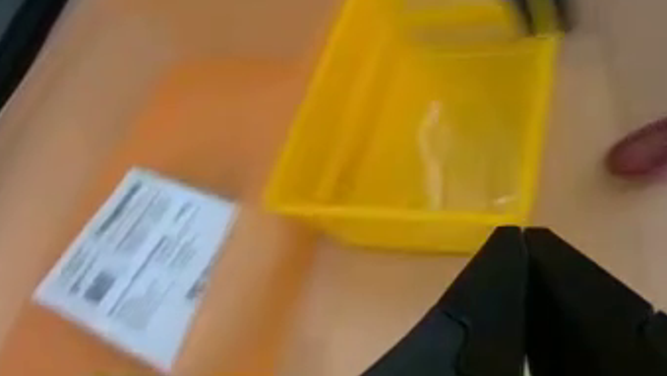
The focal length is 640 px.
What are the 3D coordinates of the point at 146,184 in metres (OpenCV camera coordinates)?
(-0.099, -0.003, 0.370)

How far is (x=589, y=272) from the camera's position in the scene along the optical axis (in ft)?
0.265

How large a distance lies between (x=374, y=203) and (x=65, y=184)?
0.196 meters

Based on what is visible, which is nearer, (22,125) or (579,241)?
(579,241)

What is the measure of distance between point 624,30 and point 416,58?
11.5cm

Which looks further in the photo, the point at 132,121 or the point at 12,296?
the point at 132,121

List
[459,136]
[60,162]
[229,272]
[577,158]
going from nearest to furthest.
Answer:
[229,272]
[577,158]
[459,136]
[60,162]

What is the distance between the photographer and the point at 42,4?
555mm

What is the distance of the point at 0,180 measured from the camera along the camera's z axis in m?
0.382

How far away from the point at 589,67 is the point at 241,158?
198mm

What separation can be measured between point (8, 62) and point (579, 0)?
41.5cm

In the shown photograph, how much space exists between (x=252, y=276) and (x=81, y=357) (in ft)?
0.379

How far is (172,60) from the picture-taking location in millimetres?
445

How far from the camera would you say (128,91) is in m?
0.438

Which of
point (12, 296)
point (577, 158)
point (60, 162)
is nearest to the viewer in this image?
point (577, 158)

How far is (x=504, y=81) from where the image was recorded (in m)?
0.326

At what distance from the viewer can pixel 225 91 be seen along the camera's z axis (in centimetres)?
41.3

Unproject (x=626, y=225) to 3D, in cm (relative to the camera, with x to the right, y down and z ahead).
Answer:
(12.5, 1.7, 25.8)

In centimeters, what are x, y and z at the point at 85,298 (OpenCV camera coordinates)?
(-11.9, 5.3, 34.2)

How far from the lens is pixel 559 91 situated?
1.014 ft

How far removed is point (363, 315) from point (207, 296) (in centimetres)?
7.3

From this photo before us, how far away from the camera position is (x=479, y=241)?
260mm

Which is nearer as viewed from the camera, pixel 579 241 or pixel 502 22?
pixel 579 241
